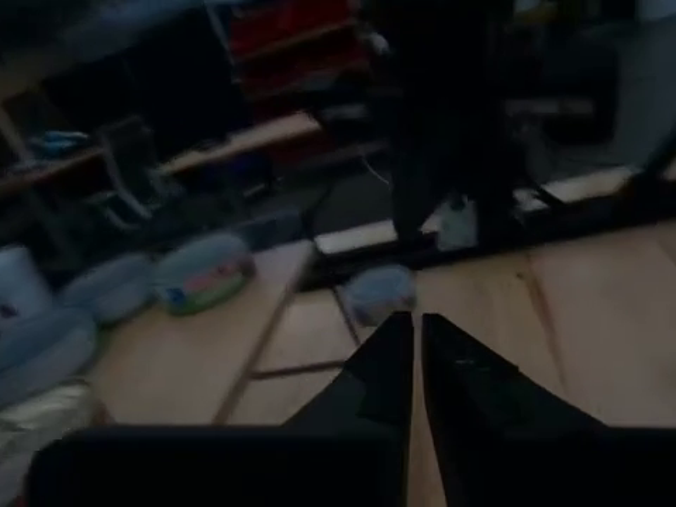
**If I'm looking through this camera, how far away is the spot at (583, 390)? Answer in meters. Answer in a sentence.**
The camera sees the spot at (583, 390) at a depth of 0.350m.

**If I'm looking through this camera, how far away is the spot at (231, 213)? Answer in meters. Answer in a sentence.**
The camera sees the spot at (231, 213) at a depth of 3.518m.

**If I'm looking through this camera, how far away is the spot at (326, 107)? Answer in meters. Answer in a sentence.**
The camera sees the spot at (326, 107) at a depth of 0.290m.

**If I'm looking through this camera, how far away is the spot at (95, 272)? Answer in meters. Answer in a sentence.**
The camera sees the spot at (95, 272) at a depth of 0.440m.

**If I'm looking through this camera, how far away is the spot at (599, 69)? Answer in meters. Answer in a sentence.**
The camera sees the spot at (599, 69) at a depth of 0.201m.

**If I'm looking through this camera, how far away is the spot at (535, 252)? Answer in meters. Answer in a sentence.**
The camera sees the spot at (535, 252) at a depth of 0.551m.

